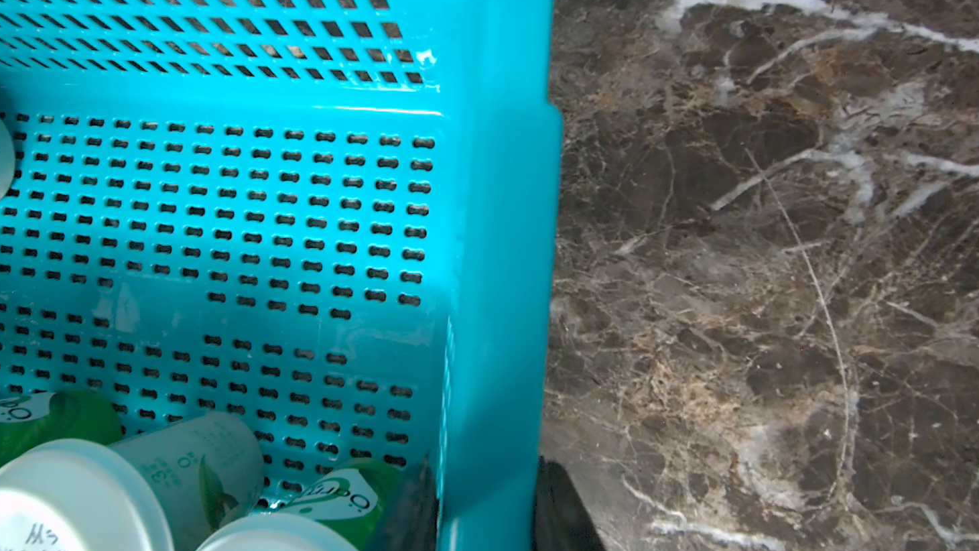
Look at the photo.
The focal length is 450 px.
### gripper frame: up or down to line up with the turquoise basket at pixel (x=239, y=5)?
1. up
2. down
1.

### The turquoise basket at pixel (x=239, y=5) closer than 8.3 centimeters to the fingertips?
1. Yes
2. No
2.

